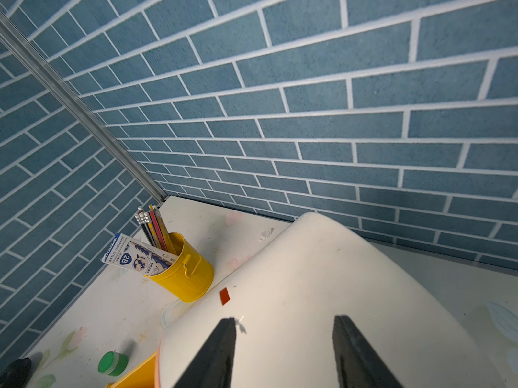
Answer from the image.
How far ahead of the fingertips, along the gripper's axis, is the yellow pencil cup @ <185, 279>?
A) 19.8 inches B) 2.5 inches C) 5.0 inches D) 10.0 inches
D

Gripper needs to go left or right to reach the yellow pencil cup @ <185, 279>?
A) left B) right
A

